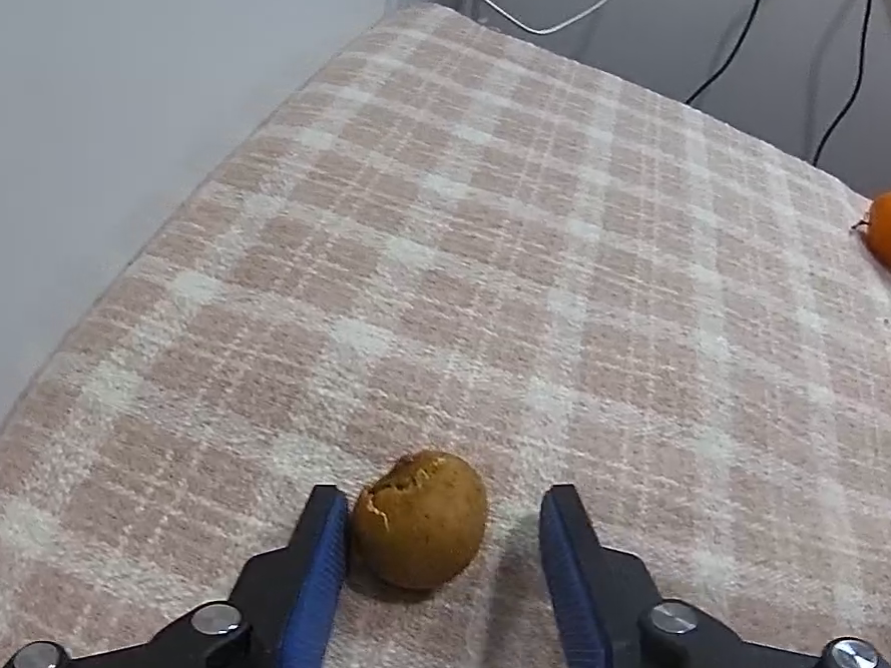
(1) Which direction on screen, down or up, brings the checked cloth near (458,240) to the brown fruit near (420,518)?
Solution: Down.
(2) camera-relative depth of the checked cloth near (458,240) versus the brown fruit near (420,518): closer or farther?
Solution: Farther.
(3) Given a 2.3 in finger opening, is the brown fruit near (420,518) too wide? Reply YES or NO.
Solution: NO.
